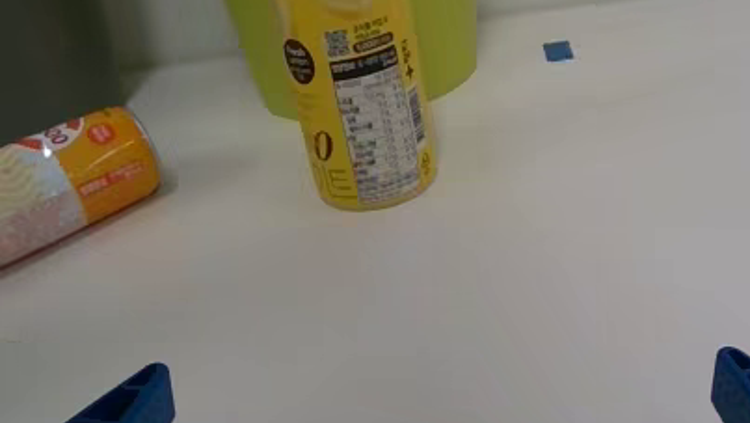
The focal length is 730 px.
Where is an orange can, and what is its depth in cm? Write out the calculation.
Location: (75, 174)
Edges: (42, 133), (85, 224)
Apparent size = sqrt((85 - 42)^2 + (224 - 133)^2) = 101 px
Actual size ≈ 5.0 cm
Distance = focal length * actual size / apparent size = 730 * 5.0 / 101 = 36.1 cm
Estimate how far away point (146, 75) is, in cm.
61.3
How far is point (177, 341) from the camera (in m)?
0.291
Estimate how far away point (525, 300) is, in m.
0.284
